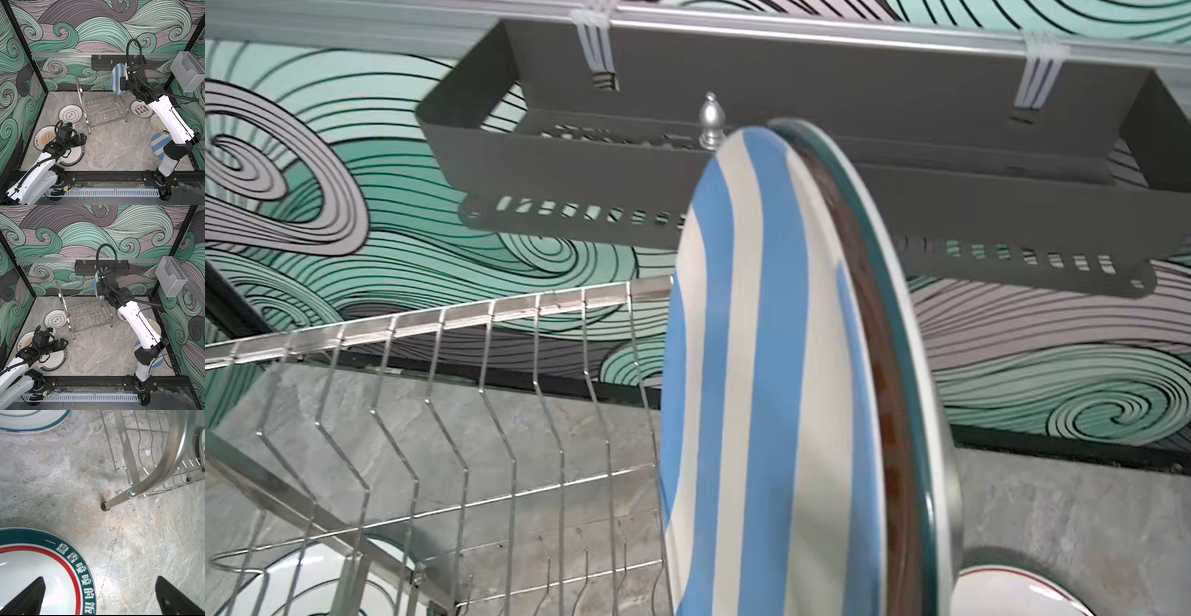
| the blue-white striped plate @ (762, 431) distance from viewpoint | 14.6 cm |
| the teal-rimmed plate @ (899, 357) depth value | 8.9 cm |
| the spot at pixel (345, 23) to the spot at pixel (468, 586) straight line | 44.3 cm |
